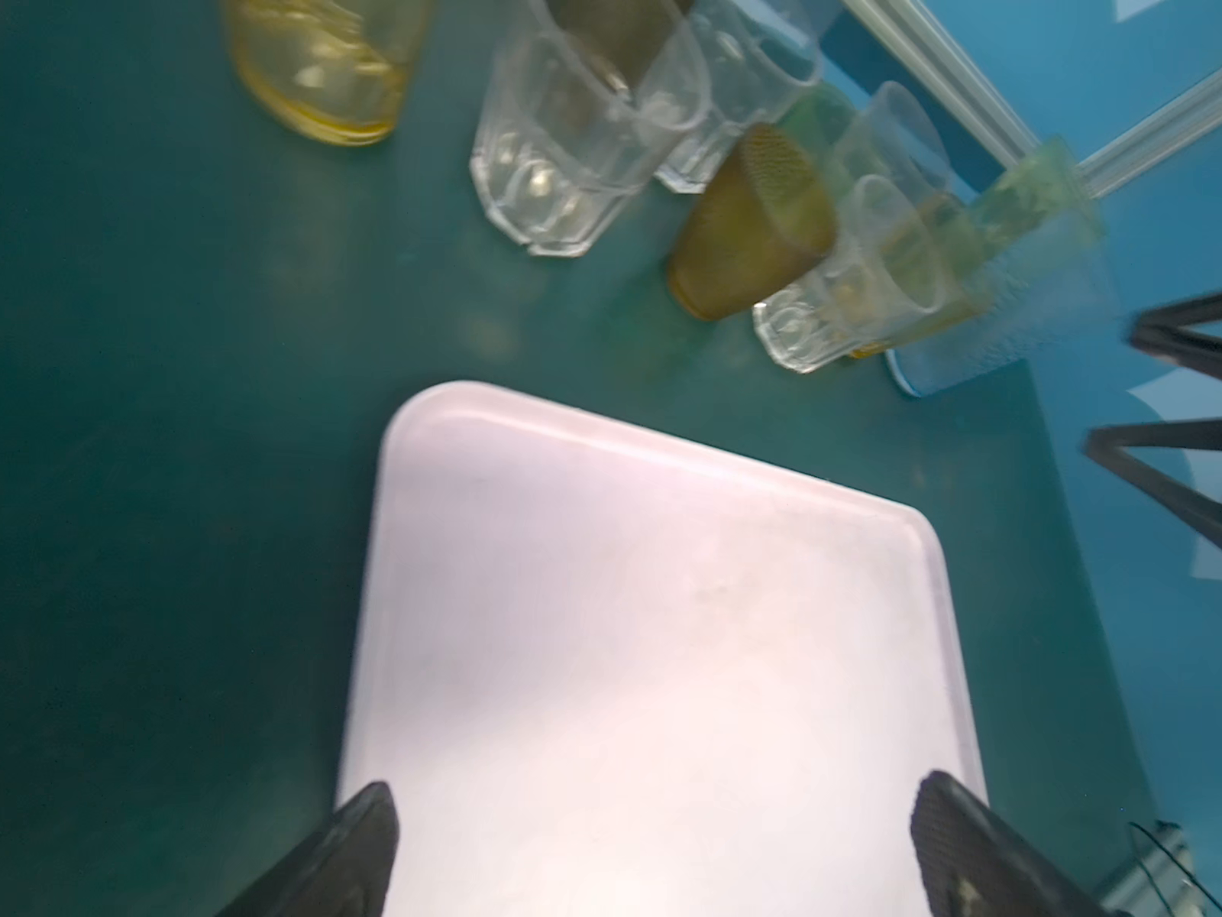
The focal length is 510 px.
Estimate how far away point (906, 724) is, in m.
0.333
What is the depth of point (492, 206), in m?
0.247
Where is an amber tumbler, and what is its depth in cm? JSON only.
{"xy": [758, 234], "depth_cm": 25.1}
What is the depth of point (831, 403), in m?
0.380
